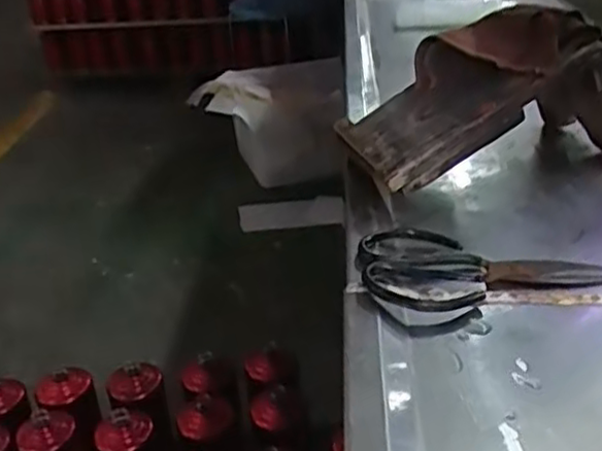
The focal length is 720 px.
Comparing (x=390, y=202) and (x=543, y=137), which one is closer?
(x=390, y=202)

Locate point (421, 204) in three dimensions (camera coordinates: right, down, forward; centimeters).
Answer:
(11.0, -1.9, 66.6)

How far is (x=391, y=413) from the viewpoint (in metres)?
0.43

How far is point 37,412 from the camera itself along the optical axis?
101.5 centimetres

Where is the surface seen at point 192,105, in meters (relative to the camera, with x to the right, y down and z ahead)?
(-0.339, -0.374, 2.261)

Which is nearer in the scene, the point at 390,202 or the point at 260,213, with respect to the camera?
the point at 390,202

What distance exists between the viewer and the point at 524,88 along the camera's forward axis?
0.68 meters

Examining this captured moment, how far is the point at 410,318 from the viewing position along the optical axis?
51.6 cm

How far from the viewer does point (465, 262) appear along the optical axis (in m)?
0.58

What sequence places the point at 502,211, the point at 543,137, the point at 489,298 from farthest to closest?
the point at 543,137 > the point at 502,211 > the point at 489,298

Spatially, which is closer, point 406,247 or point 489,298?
point 489,298

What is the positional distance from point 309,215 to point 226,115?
1.489 ft

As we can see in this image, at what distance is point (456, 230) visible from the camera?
63.4 cm

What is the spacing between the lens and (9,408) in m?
1.07

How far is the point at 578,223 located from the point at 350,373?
300 mm

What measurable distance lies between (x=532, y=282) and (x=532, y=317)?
0.04m

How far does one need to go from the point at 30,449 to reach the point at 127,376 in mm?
169

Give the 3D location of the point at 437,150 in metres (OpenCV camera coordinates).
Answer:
(0.126, -0.069, 0.672)

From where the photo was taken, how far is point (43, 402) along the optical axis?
105.4cm

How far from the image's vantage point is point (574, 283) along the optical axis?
560 millimetres

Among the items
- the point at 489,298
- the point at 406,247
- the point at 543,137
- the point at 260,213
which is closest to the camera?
the point at 489,298

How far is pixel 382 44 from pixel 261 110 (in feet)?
3.50
